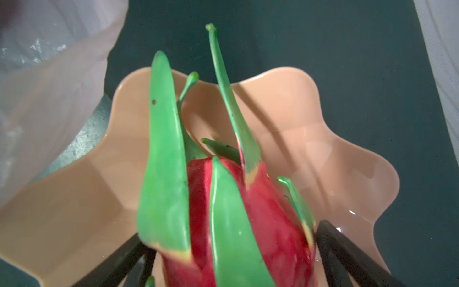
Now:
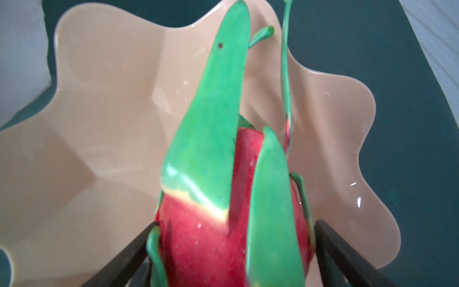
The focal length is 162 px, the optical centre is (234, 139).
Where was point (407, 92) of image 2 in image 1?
[424, 166]
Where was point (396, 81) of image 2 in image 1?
[416, 154]
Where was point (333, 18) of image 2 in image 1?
[367, 83]
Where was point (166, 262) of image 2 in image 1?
moved
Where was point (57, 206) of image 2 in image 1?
[91, 230]
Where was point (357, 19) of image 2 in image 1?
[389, 88]
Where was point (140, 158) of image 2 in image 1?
hidden
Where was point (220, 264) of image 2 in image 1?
out of view
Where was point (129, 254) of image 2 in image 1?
on the gripper
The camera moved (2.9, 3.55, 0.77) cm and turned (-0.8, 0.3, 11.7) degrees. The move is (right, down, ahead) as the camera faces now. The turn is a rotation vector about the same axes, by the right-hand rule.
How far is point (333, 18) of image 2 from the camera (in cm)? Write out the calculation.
In image 1: (367, 83)
Lens distortion: small, but non-square pixels can throw off triangulation
Depth ≈ 19.0 cm
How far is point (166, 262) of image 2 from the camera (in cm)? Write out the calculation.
In image 1: it moved, so can't triangulate
Depth ≈ 6.9 cm
